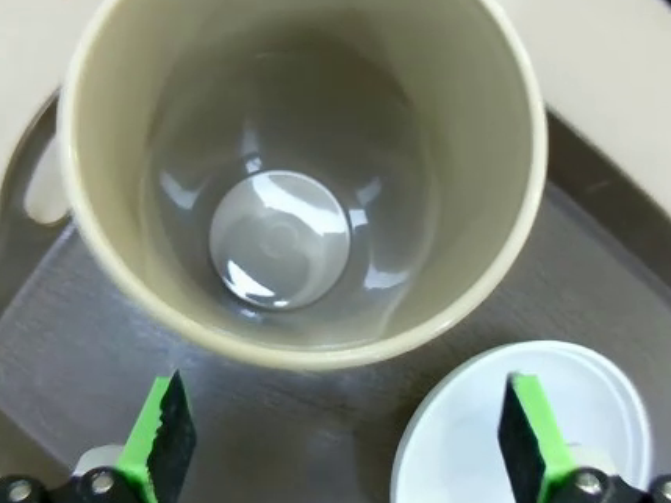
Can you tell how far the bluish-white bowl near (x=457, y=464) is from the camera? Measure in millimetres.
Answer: 208 mm.
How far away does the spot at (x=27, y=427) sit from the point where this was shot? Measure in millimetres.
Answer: 225 mm.
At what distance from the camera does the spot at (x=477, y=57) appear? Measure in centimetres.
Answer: 11.0 cm.
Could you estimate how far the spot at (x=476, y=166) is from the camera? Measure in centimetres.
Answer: 12.5 cm.
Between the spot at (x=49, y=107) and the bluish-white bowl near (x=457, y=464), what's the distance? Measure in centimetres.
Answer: 22.1 cm.
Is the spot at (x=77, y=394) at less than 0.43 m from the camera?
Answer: Yep.
